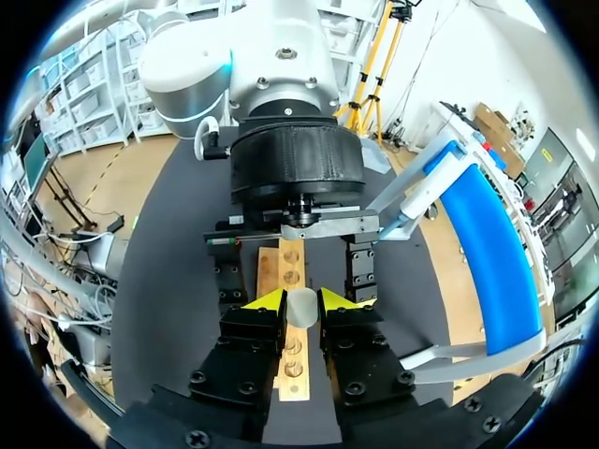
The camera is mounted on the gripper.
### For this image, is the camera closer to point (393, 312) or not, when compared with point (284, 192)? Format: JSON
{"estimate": false}

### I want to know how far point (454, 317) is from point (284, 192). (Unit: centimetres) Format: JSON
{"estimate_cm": 171.4}

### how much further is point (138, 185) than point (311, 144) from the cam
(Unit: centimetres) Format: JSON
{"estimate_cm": 121.3}

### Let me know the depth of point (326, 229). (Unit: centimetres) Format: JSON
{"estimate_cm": 13.6}

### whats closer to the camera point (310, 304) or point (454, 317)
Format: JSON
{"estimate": "point (310, 304)"}

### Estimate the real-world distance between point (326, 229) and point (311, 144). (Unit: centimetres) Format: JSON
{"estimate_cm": 7.6}

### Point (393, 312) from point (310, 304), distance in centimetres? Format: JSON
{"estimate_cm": 27.6}

